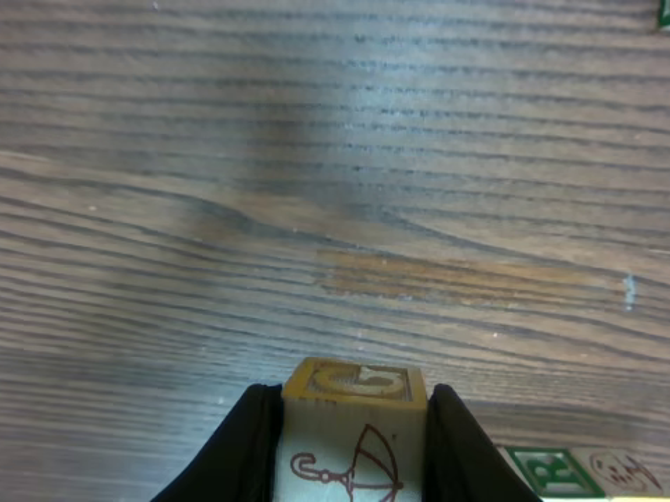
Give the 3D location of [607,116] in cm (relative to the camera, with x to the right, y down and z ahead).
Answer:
(10.2, -5.0, 16.7)

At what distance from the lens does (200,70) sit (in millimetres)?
153

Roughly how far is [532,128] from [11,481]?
9.70 inches

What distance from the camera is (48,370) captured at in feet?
0.564

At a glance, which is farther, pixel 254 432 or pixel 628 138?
pixel 628 138

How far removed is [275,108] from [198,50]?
1.22 inches

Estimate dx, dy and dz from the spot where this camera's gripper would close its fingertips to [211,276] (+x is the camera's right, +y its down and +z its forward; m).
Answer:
(-0.046, -0.024, 0.074)

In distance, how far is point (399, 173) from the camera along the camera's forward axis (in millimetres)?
166

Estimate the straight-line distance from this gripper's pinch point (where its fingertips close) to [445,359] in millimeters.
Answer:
101

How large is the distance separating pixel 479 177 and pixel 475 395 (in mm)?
91

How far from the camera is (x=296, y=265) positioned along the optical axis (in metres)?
0.171

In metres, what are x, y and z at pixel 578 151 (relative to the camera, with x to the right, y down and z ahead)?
(0.092, -0.038, 0.169)

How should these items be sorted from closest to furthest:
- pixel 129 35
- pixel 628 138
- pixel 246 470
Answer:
1. pixel 246 470
2. pixel 129 35
3. pixel 628 138

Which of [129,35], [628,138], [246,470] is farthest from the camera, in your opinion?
[628,138]

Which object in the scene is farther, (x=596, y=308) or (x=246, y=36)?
(x=596, y=308)

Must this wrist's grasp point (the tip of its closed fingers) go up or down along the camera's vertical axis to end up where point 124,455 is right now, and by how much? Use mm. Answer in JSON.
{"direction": "down", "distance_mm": 49}

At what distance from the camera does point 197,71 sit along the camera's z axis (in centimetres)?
15.2

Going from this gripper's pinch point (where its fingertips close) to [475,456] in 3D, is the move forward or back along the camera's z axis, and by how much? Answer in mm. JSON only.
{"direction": "back", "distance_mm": 31}

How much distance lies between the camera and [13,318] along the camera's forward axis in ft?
0.546

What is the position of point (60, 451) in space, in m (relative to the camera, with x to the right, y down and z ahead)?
(-0.110, 0.080, 0.180)

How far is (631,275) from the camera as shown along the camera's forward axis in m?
0.183

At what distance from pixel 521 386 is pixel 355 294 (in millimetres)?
83

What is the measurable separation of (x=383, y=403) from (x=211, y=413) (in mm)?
119

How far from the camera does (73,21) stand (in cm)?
14.6

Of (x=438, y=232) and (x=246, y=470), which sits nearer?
(x=246, y=470)

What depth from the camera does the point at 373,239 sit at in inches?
6.72

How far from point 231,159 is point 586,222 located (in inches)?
5.43
